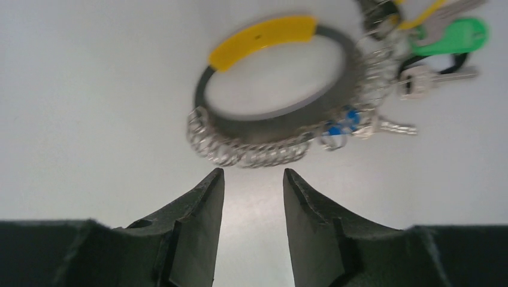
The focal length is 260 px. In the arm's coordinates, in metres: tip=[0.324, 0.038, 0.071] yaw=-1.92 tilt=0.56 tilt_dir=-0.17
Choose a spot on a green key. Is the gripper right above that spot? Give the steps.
Green key: pixel (466, 33)
Going straight down, the gripper lands at: (262, 137)
Error right in the image: about 0.135 m
Error up in the image: about 0.079 m
Image right, in the arm's axes = (cos(yaw), sin(yaw)) = (cos(-1.92), sin(-1.92)) = (-0.342, -0.940)
Image up, in the arm's axes = (-sin(yaw), cos(yaw)) = (0.940, -0.342)
Move = error right * image right + error up * image up = 0.135 * (-0.342, -0.940) + 0.079 * (0.940, -0.342) = (0.028, -0.154) m
New position = tip + move = (0.324, 0.038) + (0.028, -0.154) = (0.352, -0.116) m
Distance to move = sqrt(0.028^2 + (-0.154)^2) = 0.157 m
Lined up (within 0.02 m)? 0.157 >= 0.02, so no
